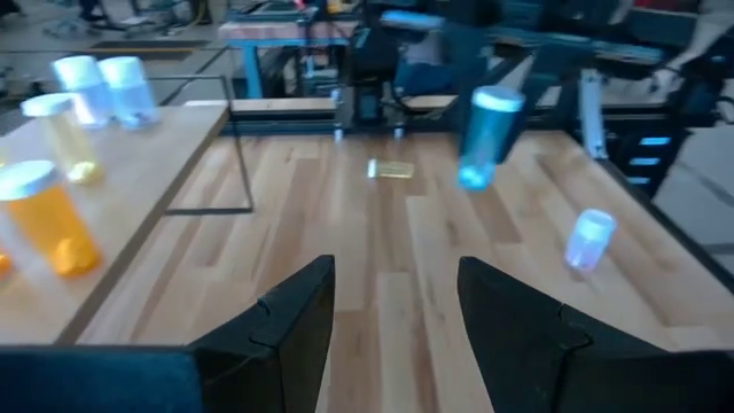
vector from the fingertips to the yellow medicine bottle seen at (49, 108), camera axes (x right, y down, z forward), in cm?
(-23.5, -9.0, 14.9)
